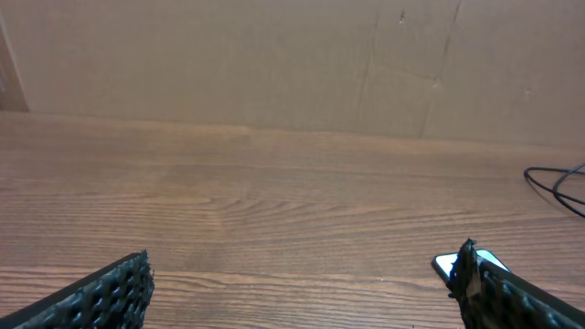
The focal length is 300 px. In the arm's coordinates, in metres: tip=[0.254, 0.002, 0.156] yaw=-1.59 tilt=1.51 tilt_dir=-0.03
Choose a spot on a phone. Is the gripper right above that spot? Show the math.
Phone: pixel (443, 260)
Going straight down, the gripper lands: below the image
Error right in the image ≈ 0.180 m
Error up in the image ≈ 0.160 m
Image right, in the arm's axes = (cos(yaw), sin(yaw)) = (cos(-1.59), sin(-1.59)) = (-0.019, -1.000)
Image up, in the arm's axes = (-sin(yaw), cos(yaw)) = (1.000, -0.019)
Move = error right × image right + error up × image up = 0.180 × (-0.019, -1.000) + 0.160 × (1.000, -0.019) = (0.157, -0.183) m
New position = tip + move = (0.254, 0.002) + (0.157, -0.183) = (0.411, -0.181) m
Distance to move = √(0.157² + (-0.183)²) = 0.241 m
Lined up (within 0.02 m)? 0.241 ≥ 0.02, so no
